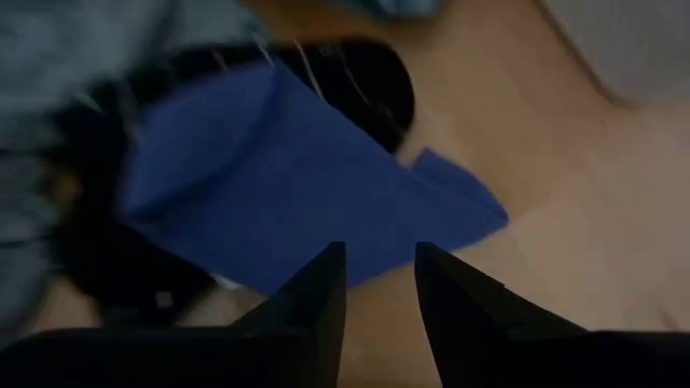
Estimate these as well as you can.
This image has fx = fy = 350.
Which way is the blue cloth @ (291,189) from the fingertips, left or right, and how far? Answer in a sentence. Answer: The left-right offset of the blue cloth @ (291,189) with respect to the end effector is 3.6 centimeters left.
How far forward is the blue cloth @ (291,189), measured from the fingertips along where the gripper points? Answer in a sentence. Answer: The approach depth from the fingertips to the blue cloth @ (291,189) is about 5.0 centimeters.
